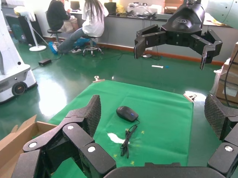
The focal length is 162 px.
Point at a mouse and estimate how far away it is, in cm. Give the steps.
Position in the image: (126, 113)
Opposite edges: (117, 108), (137, 118)
Size in the image = sqrt((137 - 117)^2 + (118 - 108)^2) = 22 px
True size: about 9.8 cm
Distance = focal length * true size / size in the image = 162 * 9.8 / 22 = 72.2 cm
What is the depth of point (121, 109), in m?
0.71
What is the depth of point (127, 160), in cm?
54.9
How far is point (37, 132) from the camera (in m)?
0.63
